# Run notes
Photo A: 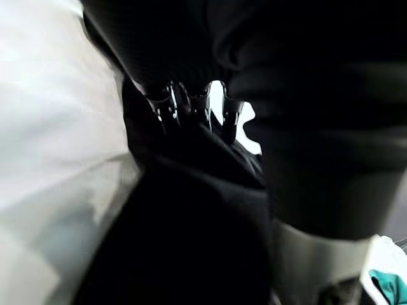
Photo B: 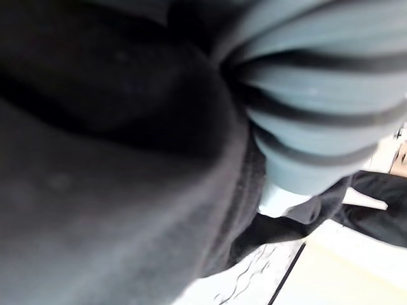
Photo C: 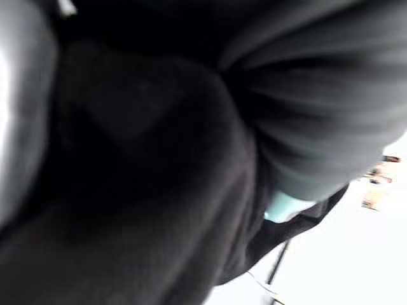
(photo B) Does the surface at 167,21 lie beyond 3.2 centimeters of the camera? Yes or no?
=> yes
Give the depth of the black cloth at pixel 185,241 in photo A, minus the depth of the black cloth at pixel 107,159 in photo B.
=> 6.6 centimeters
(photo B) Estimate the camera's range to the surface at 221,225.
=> 8.1 centimeters
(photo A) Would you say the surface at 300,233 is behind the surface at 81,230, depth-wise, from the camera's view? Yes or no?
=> no
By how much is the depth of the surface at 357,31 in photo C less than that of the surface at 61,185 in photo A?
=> 8.0 centimeters
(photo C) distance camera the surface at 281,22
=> 5.4 centimeters
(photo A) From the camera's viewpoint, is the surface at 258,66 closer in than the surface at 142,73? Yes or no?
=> yes
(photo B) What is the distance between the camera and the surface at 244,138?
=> 7.5 centimeters
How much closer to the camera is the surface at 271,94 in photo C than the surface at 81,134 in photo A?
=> 8.6 centimeters
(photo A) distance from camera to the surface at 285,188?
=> 6.7 centimeters
